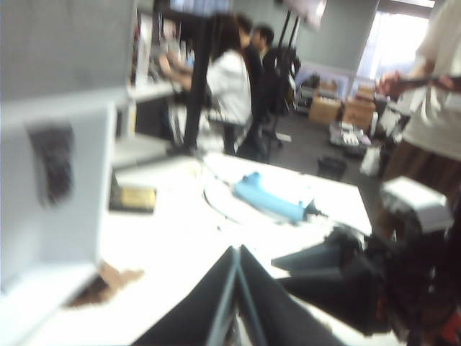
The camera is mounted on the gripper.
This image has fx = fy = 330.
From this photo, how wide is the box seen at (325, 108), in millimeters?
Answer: approximately 381 mm
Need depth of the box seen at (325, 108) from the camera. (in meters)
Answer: approximately 4.415 m
